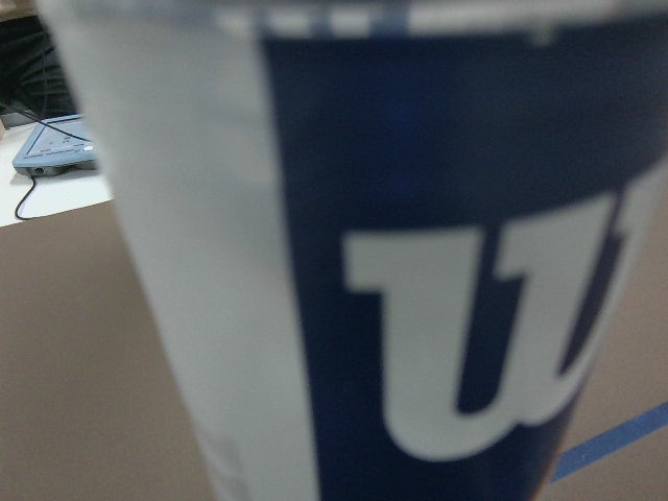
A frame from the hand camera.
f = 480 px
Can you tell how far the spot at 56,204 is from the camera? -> 72.5 cm
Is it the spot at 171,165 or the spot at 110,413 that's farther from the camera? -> the spot at 110,413
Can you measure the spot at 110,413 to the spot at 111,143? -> 21.9 cm
